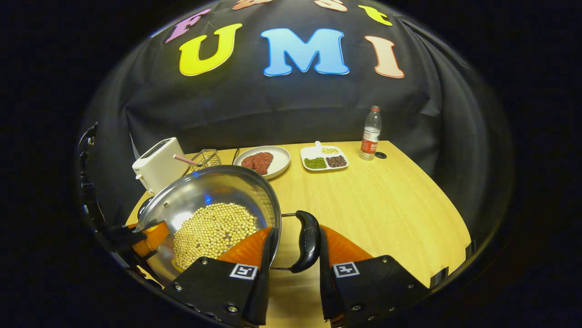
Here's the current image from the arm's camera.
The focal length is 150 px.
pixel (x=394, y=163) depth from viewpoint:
471mm
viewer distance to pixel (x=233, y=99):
517mm
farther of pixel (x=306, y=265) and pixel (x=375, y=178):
Pixel (x=375, y=178)
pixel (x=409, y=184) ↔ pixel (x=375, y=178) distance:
130mm
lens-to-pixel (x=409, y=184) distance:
362mm
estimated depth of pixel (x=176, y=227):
194mm
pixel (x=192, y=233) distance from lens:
190mm
